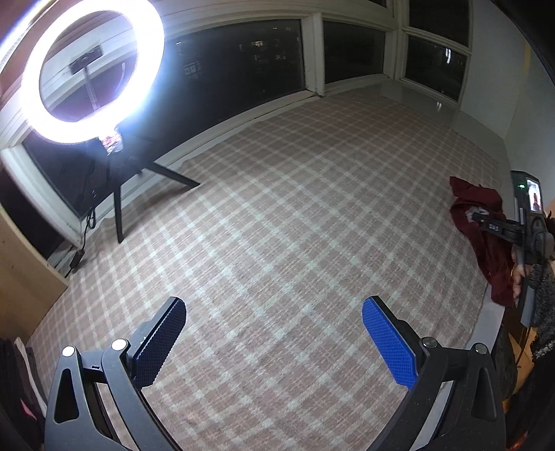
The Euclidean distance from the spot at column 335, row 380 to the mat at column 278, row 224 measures 23.8cm.
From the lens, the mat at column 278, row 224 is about 33.4cm away.
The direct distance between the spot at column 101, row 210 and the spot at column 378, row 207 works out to 62.0cm.
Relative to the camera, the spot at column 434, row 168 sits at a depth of 38.6cm.
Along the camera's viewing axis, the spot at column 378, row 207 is 33.4cm out.
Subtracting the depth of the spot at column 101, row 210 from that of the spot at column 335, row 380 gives -20.5cm.
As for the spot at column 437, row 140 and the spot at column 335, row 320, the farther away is the spot at column 437, row 140.
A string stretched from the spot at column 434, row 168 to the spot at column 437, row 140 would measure 18.2cm.
